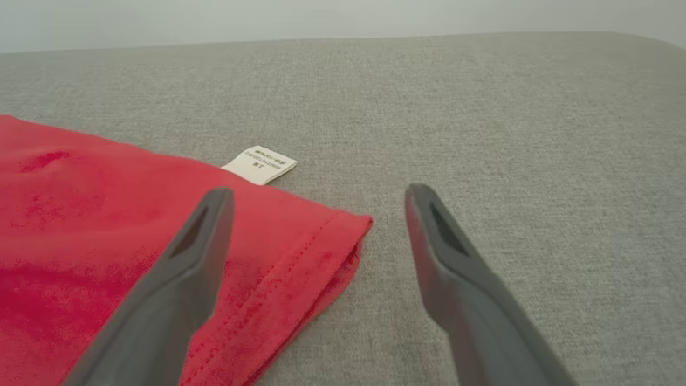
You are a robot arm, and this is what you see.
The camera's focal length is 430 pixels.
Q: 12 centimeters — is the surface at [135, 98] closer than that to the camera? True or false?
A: False.
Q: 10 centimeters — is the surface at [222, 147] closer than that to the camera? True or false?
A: False.
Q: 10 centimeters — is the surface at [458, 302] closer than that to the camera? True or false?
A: True.
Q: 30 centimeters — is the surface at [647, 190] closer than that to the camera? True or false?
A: True.
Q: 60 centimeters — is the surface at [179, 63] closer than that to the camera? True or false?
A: True.
